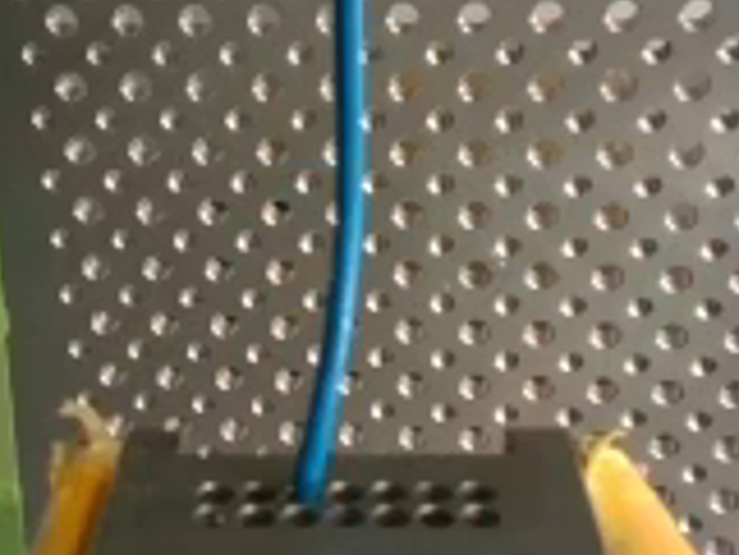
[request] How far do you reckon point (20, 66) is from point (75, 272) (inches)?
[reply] That's roughly 2.7 inches.
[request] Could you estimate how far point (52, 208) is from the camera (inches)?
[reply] Depth: 16.9 inches.
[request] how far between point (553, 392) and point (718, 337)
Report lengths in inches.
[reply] approx 2.1 inches
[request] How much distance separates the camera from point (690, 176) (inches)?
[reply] Around 15.9 inches.
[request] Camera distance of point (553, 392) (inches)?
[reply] Somewhere near 17.3 inches.
